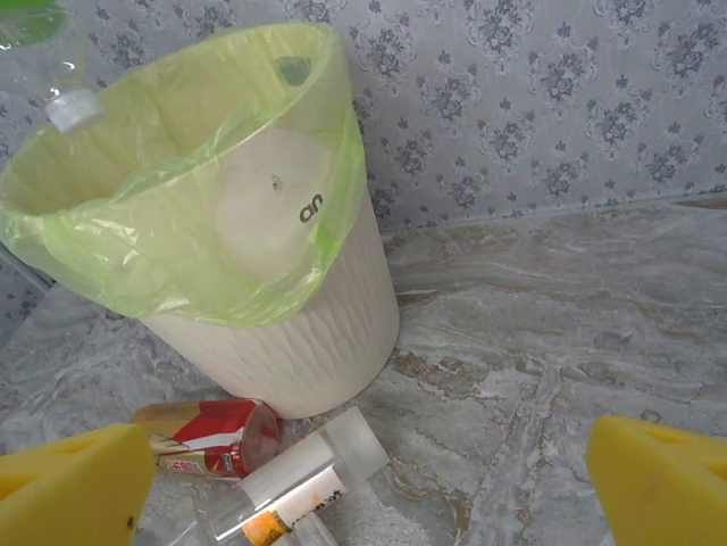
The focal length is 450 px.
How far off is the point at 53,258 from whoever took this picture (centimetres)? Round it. 27 centimetres
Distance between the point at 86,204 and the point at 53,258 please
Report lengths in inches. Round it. 2 inches
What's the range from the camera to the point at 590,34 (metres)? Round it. 0.43 metres
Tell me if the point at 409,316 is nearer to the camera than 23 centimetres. no
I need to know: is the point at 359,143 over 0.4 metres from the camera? no
